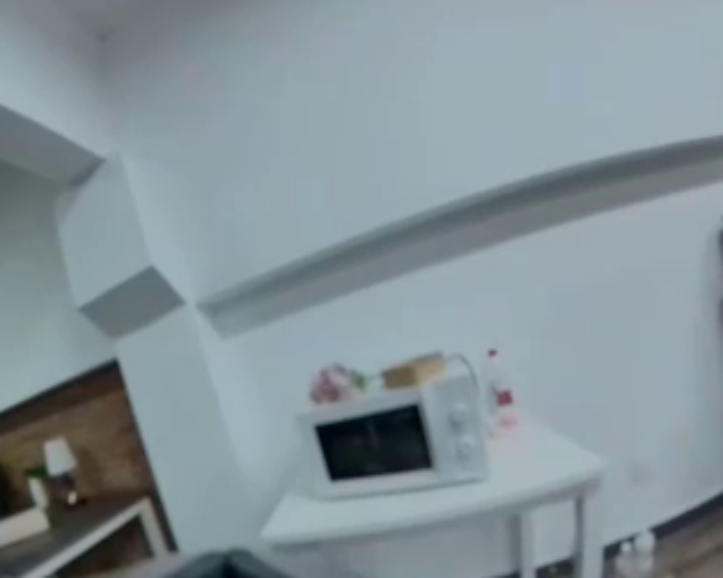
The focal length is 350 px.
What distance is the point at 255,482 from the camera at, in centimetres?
Maybe 115.0cm.
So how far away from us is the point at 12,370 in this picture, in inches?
It's 49.6in away.
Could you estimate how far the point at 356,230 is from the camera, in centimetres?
Approximately 122.4cm.
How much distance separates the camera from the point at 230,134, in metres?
About 1.321m.
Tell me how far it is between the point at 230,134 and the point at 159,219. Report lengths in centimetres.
I'd say 44.4cm.
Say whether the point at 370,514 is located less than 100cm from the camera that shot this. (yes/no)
Yes.
